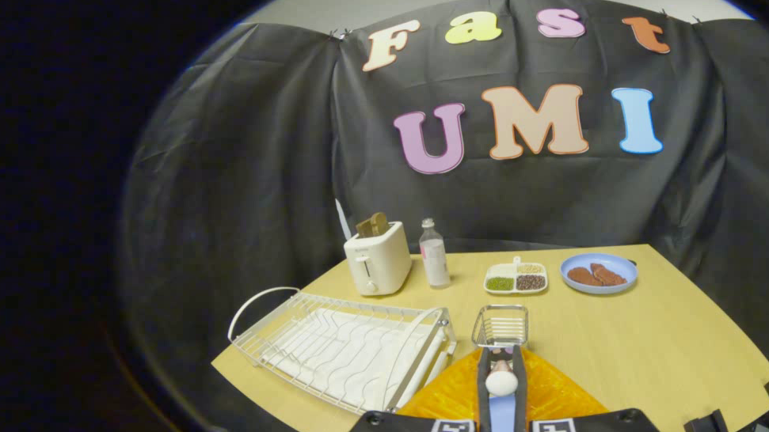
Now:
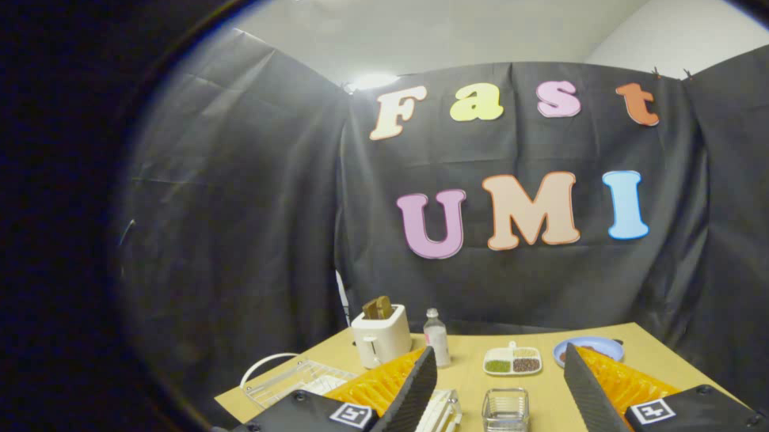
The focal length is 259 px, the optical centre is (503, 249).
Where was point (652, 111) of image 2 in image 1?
[663, 41]
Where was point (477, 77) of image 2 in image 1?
[472, 8]
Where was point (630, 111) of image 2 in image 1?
[639, 39]
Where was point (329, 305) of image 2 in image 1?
[330, 236]
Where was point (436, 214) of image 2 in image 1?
[435, 128]
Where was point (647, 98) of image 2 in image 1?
[656, 30]
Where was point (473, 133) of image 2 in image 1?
[470, 52]
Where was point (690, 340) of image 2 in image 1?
[706, 271]
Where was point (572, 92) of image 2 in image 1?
[575, 18]
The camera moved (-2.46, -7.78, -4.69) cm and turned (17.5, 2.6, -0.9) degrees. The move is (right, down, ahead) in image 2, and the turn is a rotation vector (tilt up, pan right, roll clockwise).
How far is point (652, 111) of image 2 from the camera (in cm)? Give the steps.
In image 1: (663, 41)
Lens distortion: too large to triangulate
Estimated depth: about 89.2 cm
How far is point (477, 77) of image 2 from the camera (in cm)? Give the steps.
In image 1: (472, 8)
Lens distortion: too large to triangulate
Estimated depth: about 96.3 cm
